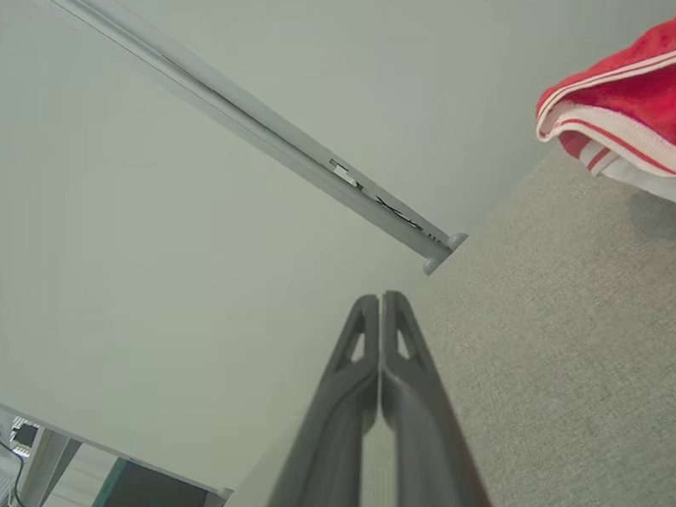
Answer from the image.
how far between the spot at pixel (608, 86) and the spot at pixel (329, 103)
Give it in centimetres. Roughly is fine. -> 54
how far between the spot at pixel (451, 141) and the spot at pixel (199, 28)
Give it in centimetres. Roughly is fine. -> 43
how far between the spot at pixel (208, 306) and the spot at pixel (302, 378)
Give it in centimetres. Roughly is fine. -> 28
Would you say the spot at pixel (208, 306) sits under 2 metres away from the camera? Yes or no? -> yes
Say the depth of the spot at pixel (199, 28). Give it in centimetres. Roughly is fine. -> 66
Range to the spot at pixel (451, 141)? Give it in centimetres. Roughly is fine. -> 69
